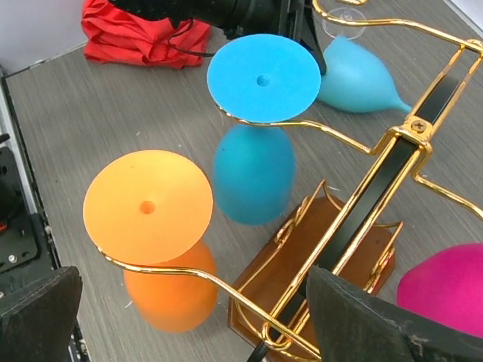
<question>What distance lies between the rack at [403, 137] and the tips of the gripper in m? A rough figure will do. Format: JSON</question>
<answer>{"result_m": 0.15}</answer>
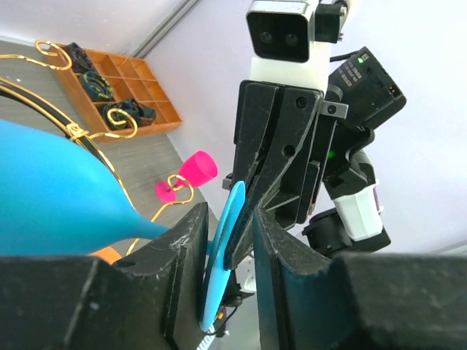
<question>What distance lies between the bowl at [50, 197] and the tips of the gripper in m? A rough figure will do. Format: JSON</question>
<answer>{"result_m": 0.09}</answer>
